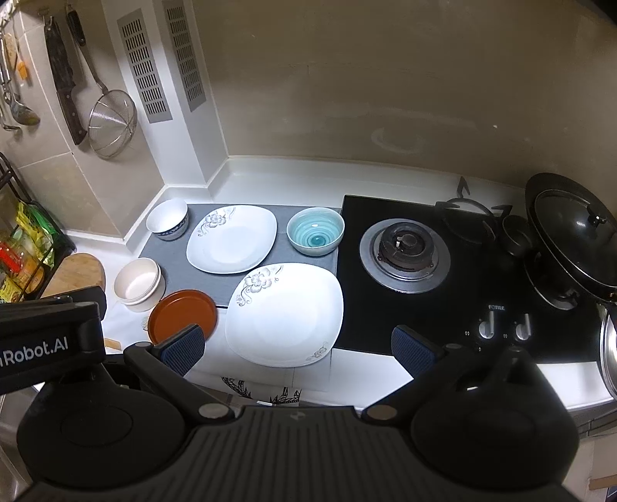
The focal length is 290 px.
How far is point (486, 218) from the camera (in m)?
0.631
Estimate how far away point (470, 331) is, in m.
0.468
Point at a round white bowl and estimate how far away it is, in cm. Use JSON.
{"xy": [168, 220], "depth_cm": 69.0}
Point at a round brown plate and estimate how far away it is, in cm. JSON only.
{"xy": [185, 307], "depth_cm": 56.3}
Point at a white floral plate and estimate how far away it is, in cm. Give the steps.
Location: (285, 309)
Opposite edges: (226, 315), (342, 315)
Size in the image = 342 - 226 = 116 px
Physical size: about 21.7 cm
Depth = focal length * physical size / size in the image = 290 * 21.7 / 116 = 54.2 cm
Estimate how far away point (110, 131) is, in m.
0.491
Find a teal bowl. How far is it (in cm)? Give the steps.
Location: (316, 231)
Opposite edges: (286, 231), (343, 231)
Size in the image = 343 - 286 = 57 px
Physical size: about 12.3 cm
Depth = focal length * physical size / size in the image = 290 * 12.3 / 57 = 62.6 cm
